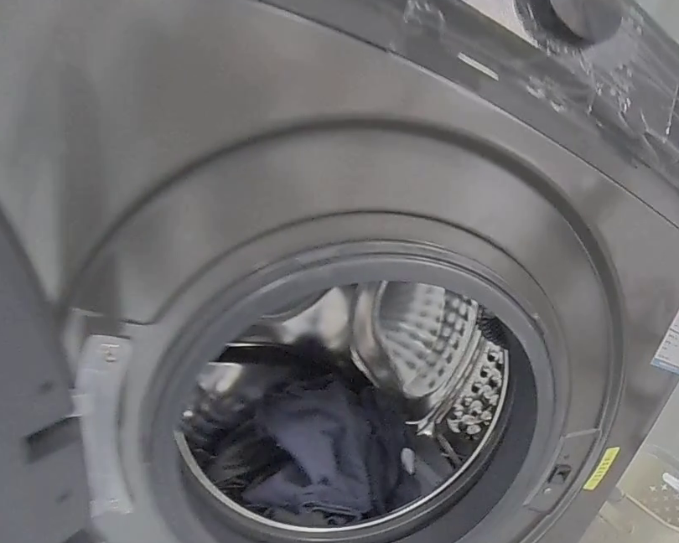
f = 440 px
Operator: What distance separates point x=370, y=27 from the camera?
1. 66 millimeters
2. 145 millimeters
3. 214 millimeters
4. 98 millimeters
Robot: 3.
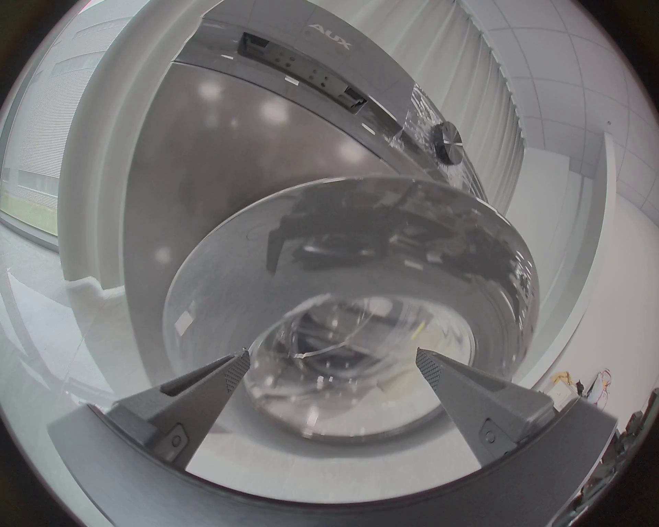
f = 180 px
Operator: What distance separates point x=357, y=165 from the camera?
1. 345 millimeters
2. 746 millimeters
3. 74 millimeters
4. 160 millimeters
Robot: 4.
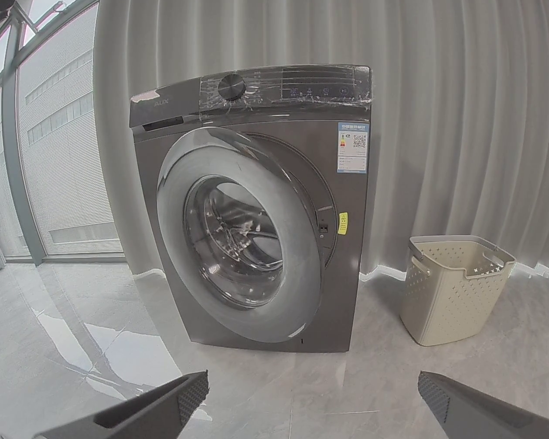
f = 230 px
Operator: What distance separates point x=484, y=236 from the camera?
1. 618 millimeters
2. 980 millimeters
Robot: 2.
